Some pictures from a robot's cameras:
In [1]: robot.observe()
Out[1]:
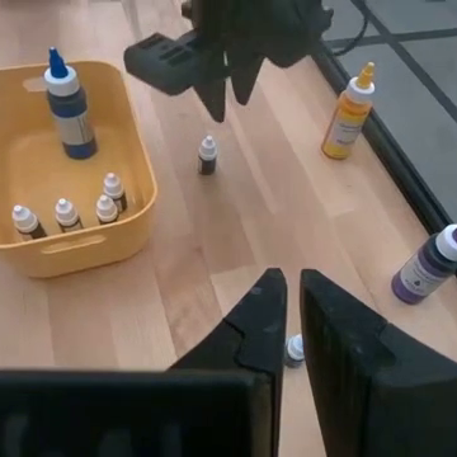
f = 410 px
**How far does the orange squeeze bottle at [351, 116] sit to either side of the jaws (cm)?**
Right by 9.6 centimetres

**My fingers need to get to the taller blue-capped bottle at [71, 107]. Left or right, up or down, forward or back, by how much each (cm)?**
Left by 17.9 centimetres; up by 2.6 centimetres; forward by 30.5 centimetres

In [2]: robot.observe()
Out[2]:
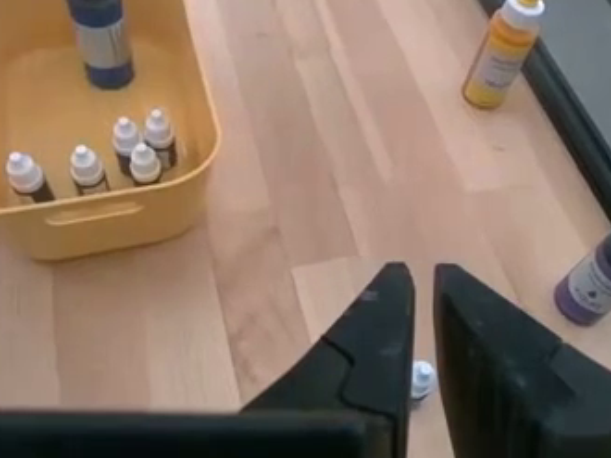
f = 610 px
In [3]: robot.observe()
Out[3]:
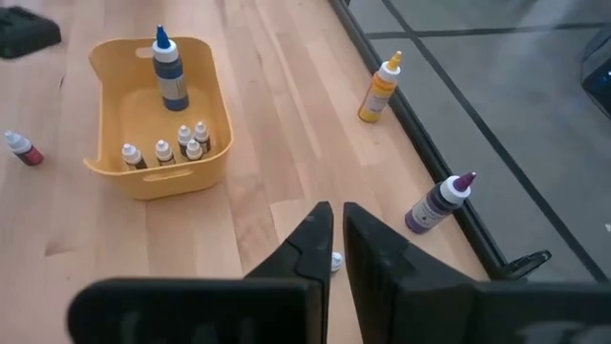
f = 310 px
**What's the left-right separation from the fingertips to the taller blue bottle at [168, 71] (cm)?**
Left by 17.8 centimetres

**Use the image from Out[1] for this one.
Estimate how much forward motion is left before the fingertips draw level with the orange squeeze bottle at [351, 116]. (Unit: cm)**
35.9 centimetres

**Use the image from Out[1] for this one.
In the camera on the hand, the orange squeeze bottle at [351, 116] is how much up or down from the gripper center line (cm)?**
Up by 1.3 centimetres

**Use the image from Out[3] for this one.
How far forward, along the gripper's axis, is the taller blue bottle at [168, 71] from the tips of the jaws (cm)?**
30.4 centimetres

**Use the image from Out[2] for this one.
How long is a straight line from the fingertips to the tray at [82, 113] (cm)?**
37.9 centimetres

